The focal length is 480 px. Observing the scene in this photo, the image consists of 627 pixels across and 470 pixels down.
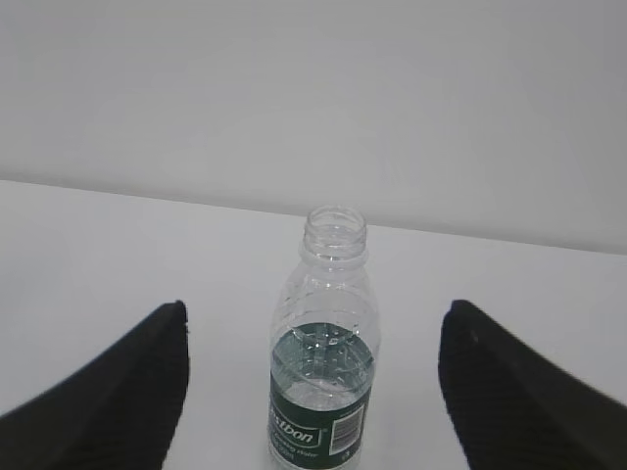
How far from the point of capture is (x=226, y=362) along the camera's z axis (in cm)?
36.6

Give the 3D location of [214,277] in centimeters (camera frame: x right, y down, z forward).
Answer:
(-9.6, 5.7, 45.3)

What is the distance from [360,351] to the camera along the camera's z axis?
0.787ft

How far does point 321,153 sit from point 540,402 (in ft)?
1.593

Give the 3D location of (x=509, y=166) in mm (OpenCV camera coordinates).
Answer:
(213, -55, 530)

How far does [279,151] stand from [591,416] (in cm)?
50.1

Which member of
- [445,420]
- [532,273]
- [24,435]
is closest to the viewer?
[24,435]

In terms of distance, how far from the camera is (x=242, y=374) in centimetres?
35.7

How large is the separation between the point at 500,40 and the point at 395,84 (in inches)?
4.12

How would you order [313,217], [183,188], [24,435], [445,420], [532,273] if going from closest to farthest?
1. [24,435]
2. [313,217]
3. [445,420]
4. [532,273]
5. [183,188]

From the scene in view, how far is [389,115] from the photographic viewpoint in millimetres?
514

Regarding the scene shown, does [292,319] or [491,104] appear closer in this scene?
[292,319]

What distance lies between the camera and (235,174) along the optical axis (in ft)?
1.894

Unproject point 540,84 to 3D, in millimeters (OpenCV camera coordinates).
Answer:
(221, -131, 478)

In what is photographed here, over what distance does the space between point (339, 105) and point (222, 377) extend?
30.1 cm

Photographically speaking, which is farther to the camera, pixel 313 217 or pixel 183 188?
pixel 183 188

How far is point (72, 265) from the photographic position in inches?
17.91

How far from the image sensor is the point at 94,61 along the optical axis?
521mm

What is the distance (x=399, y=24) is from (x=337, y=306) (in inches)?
13.05

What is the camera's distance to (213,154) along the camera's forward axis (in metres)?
0.566

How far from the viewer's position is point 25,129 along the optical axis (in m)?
0.577

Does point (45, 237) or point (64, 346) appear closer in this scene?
point (64, 346)

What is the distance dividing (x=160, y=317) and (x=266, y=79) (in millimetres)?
440
